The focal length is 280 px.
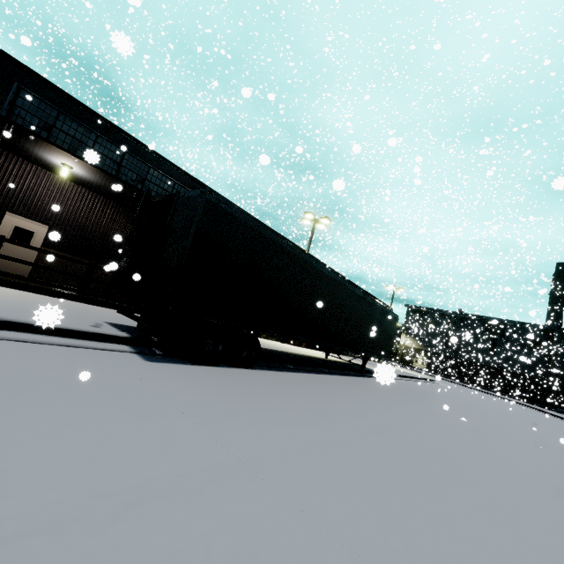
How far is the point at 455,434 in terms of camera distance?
689cm

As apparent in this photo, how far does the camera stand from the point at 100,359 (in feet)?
16.2

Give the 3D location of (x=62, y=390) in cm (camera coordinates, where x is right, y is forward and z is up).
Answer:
(-254, 326, -126)

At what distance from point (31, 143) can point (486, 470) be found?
1604 centimetres

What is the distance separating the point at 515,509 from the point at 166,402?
462cm

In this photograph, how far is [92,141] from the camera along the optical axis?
1256 centimetres

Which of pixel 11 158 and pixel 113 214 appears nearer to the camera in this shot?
pixel 11 158

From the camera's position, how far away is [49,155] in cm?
1099

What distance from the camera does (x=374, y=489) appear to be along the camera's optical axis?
9.90 ft

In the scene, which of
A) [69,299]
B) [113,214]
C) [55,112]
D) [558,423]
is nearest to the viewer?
[69,299]

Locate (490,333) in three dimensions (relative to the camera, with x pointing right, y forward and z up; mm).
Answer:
(46907, 63469, -11603)

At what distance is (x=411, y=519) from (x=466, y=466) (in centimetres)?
287

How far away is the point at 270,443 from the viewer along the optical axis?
3.43 metres

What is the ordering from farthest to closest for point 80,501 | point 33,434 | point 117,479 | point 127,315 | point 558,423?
point 558,423 → point 127,315 → point 33,434 → point 117,479 → point 80,501

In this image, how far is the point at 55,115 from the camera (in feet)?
38.0

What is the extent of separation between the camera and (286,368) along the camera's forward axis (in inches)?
393

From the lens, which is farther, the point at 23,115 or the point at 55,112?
the point at 55,112

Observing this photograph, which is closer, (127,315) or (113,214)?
(127,315)

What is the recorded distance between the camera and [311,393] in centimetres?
697

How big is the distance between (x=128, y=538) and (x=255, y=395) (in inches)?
151

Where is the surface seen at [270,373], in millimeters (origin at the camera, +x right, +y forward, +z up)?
(-346, 8203, -2653)

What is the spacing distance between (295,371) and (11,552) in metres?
8.90

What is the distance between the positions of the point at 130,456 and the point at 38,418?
99 cm
